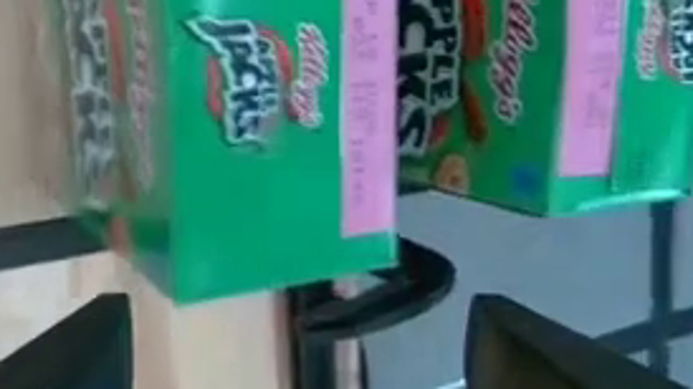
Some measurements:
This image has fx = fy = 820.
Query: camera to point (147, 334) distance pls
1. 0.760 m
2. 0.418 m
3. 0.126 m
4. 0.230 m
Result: 2. 0.418 m
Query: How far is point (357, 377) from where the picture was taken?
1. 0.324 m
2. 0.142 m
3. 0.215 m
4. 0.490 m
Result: 4. 0.490 m
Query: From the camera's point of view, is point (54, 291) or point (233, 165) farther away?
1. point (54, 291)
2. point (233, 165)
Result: 1. point (54, 291)
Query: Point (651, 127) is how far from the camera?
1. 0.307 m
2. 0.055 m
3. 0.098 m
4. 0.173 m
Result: 4. 0.173 m
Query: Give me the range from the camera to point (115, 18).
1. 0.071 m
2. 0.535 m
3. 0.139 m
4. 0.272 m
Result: 3. 0.139 m
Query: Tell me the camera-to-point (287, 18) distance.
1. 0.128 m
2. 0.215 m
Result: 1. 0.128 m
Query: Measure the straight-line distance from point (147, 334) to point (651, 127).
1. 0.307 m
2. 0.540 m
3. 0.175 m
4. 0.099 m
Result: 1. 0.307 m
